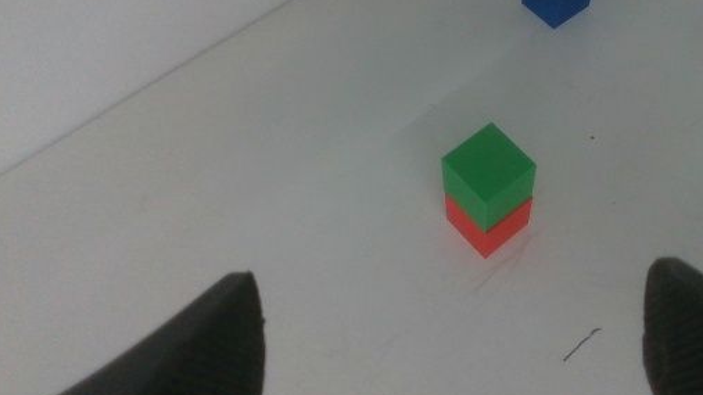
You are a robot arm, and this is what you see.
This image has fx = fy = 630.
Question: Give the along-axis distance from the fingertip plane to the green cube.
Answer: 29.8 centimeters

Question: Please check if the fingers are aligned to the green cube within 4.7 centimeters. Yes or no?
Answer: No

